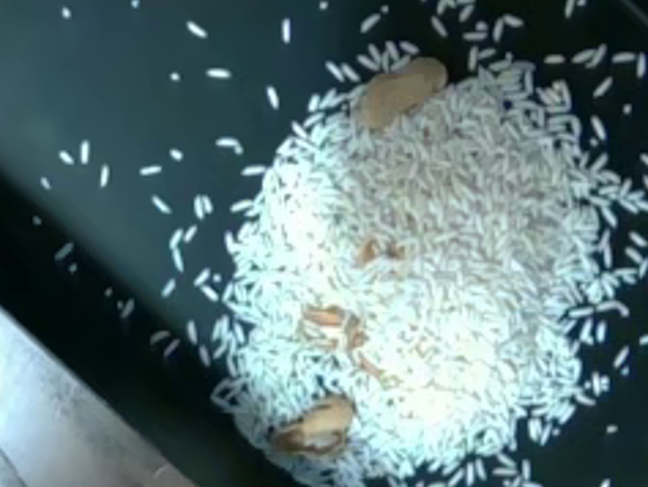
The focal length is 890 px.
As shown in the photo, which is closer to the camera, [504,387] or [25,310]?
[25,310]

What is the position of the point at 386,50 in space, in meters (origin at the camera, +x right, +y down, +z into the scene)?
(0.017, -0.055, 0.262)

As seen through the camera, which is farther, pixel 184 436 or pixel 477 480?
pixel 477 480

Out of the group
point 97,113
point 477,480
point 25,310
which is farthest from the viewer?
point 477,480

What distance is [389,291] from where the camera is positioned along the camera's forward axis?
26.7 centimetres

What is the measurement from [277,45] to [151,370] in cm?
10.3

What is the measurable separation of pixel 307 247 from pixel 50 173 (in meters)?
0.080

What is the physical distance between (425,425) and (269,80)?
11.2cm

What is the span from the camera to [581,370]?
27.8cm

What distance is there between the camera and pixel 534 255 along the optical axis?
0.271 m

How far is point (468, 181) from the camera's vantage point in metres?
0.266

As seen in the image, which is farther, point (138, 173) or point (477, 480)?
point (477, 480)

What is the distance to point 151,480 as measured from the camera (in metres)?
0.275

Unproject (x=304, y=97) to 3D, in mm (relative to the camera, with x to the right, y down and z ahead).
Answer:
(-7, -42, 261)

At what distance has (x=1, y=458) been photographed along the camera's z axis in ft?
0.885

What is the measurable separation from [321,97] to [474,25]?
47mm

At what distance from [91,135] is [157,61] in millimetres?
29

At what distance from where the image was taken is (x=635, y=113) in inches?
10.64

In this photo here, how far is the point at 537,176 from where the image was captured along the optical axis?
26.8 cm

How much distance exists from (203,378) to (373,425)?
0.172ft

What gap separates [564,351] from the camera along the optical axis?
10.86 inches

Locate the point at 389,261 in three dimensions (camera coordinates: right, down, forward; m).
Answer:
(0.018, 0.005, 0.266)

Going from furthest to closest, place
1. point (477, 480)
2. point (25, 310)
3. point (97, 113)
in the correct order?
point (477, 480) > point (97, 113) > point (25, 310)
